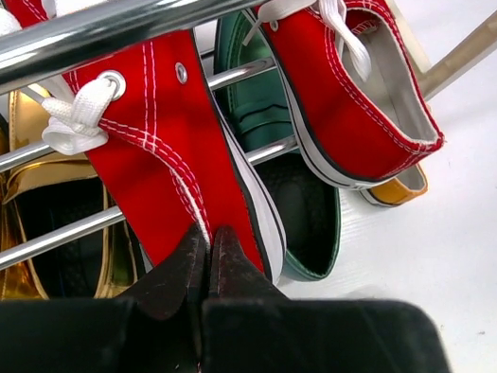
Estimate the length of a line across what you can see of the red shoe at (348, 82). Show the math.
Actual span ≈ 6.5 cm
Edges: (290, 106), (408, 59)
Apparent span = sqrt((408 - 290)^2 + (106 - 59)^2) = 127 px
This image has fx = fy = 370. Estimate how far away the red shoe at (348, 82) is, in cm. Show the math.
Depth = focal length * actual span / apparent span = 370 * 6.5 / 127 = 18.9 cm
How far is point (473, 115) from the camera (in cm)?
45.7
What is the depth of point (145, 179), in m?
0.142
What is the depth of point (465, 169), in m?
0.443
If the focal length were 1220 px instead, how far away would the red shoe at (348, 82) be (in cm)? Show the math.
Depth = focal length * actual span / apparent span = 1220 * 6.5 / 127 = 62.4 cm
